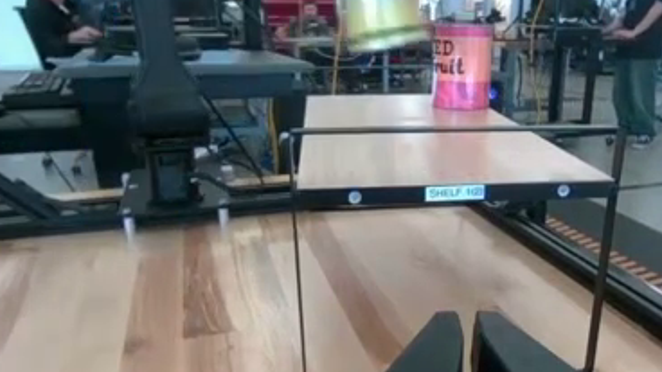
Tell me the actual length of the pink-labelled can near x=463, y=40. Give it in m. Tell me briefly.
0.078 m, roughly.
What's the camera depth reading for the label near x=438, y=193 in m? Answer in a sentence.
It's roughly 0.349 m from the lens.
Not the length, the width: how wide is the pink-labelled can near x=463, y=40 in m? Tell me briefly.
Approximately 0.054 m.
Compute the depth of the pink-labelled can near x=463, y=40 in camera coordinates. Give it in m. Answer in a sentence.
The depth is 0.553 m.
